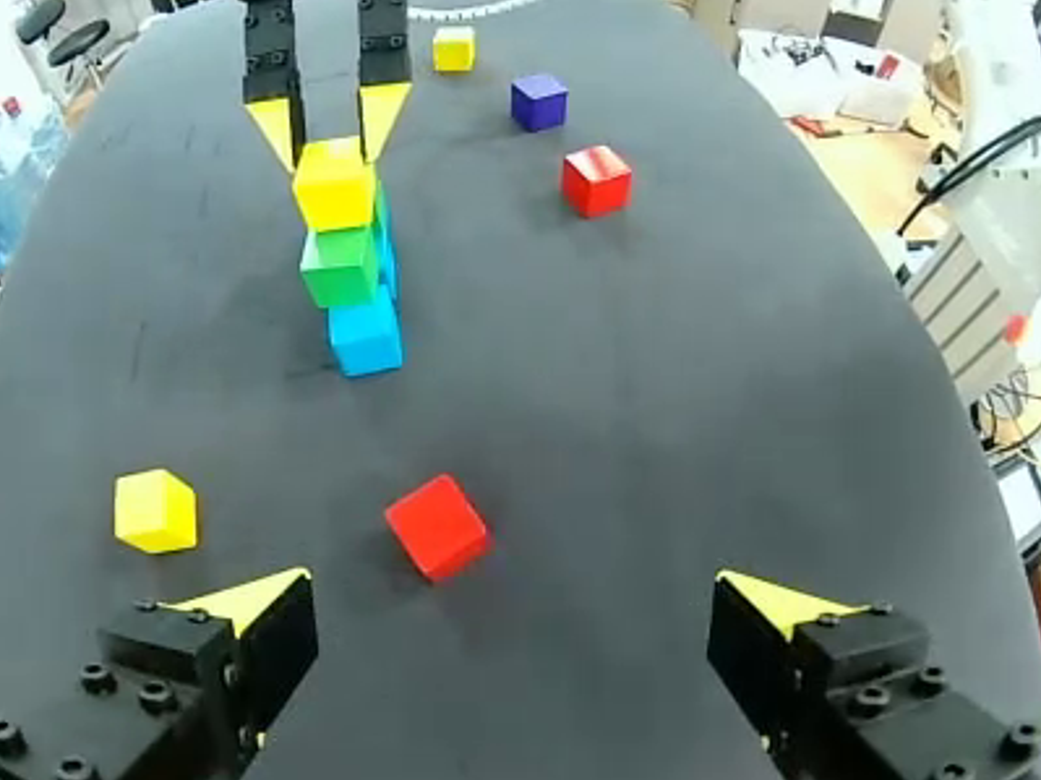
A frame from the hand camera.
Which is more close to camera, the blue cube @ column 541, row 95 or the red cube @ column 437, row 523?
The red cube

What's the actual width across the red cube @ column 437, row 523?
~1.2 inches

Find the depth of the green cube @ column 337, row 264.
~9.1 inches

